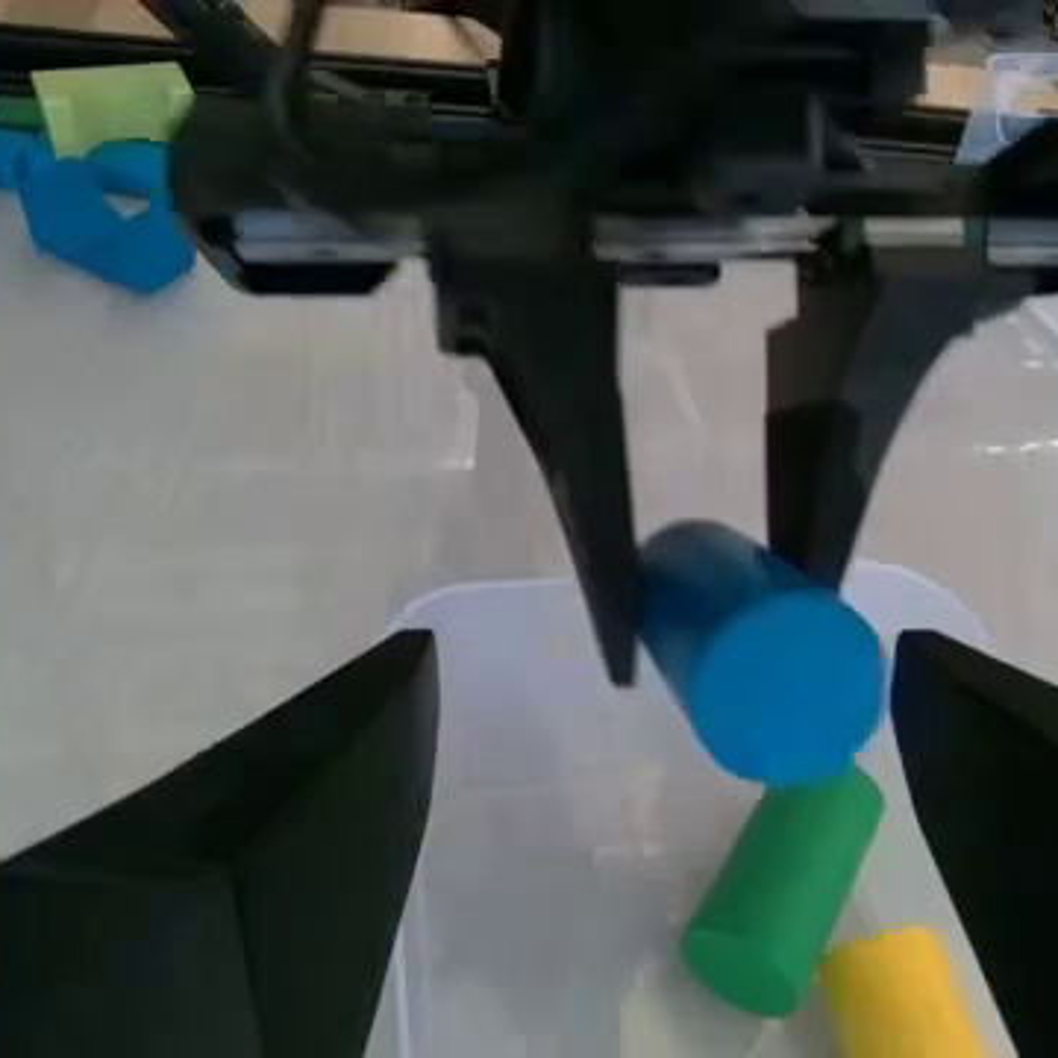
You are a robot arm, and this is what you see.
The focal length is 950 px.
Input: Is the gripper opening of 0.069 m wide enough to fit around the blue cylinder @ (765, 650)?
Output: Yes
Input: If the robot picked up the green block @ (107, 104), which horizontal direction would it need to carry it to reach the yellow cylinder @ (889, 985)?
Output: Right
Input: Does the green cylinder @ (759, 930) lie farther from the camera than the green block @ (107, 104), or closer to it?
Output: Closer
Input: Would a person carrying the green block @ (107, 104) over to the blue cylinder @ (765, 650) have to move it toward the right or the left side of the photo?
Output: Right
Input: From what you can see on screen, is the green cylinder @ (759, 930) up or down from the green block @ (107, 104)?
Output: Down
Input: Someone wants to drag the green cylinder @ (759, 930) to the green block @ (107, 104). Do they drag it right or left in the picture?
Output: Left
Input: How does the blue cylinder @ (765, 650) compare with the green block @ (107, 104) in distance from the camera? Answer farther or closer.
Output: Closer
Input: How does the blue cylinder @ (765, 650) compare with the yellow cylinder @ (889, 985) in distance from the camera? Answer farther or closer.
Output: Closer
